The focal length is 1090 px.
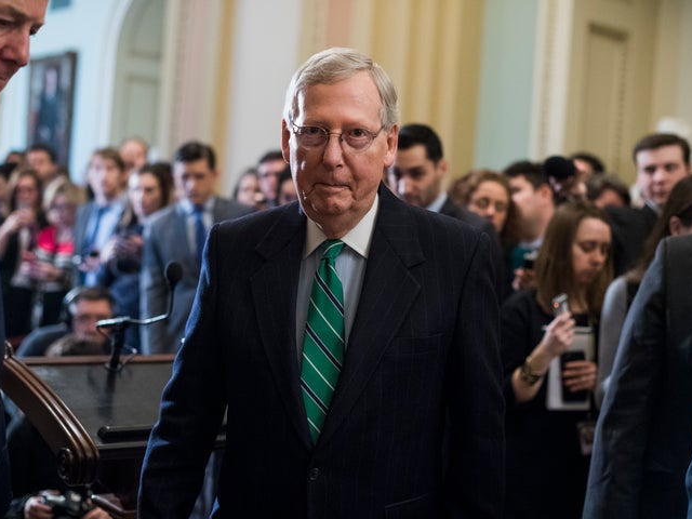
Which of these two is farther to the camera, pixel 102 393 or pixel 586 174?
pixel 586 174

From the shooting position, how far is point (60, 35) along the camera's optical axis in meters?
13.3

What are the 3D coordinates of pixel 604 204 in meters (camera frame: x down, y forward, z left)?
(-0.26, 5.27, -1.24)

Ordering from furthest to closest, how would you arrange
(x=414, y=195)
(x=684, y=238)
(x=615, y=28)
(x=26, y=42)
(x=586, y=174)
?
(x=615, y=28) → (x=586, y=174) → (x=414, y=195) → (x=684, y=238) → (x=26, y=42)

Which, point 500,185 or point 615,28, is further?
point 615,28

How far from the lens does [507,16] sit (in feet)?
25.4

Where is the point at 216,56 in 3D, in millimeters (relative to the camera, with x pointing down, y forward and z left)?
(-1593, 8590, 1016)

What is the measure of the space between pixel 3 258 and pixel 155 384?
4.58 metres

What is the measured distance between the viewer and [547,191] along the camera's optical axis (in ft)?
17.4

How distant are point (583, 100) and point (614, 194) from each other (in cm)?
185

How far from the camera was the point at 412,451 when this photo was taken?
2.02 m

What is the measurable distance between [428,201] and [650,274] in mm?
1894

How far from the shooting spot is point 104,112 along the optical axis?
41.0 ft

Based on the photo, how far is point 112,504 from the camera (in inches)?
101

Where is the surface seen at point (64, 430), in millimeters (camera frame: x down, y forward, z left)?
(373, 2372, 612)

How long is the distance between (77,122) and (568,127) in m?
7.53

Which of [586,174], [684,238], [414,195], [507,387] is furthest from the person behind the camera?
[586,174]

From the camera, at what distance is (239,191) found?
658 cm

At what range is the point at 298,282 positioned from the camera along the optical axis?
212 cm

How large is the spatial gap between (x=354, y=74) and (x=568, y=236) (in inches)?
85.3

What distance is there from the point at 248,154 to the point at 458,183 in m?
3.37

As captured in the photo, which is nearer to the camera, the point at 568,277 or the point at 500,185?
the point at 568,277

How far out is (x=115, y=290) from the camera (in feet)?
19.7
